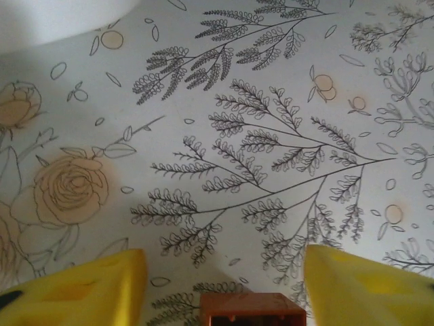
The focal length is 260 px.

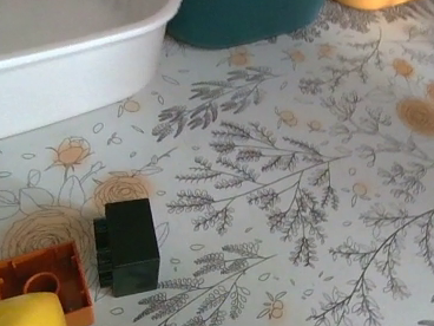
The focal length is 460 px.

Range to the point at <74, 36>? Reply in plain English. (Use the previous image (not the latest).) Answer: The camera is separated from the point at <74, 36> by 111 millimetres.
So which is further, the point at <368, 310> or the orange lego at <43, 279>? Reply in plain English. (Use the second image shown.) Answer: Comparing the orange lego at <43, 279> and the point at <368, 310>, the more distant object is the point at <368, 310>.
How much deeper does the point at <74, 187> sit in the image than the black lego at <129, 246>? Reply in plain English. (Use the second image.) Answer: The camera's distance to the point at <74, 187> is greater than its distance to the black lego at <129, 246> by 51 millimetres.
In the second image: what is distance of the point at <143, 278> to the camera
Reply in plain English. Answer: From the lens, the point at <143, 278> is about 206 millimetres away.
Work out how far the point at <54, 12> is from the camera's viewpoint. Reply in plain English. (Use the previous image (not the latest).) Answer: By my estimate, the point at <54, 12> is 92 millimetres from the camera.
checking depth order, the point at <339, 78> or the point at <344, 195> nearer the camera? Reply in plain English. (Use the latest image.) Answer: Between the point at <339, 78> and the point at <344, 195>, the one more in the foreground is the point at <344, 195>.
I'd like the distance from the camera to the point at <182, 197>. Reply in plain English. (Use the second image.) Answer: The point at <182, 197> appears at a camera distance of 254 millimetres.
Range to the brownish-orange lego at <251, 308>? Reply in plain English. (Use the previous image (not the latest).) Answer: The photo places the brownish-orange lego at <251, 308> at a depth of 82 millimetres.
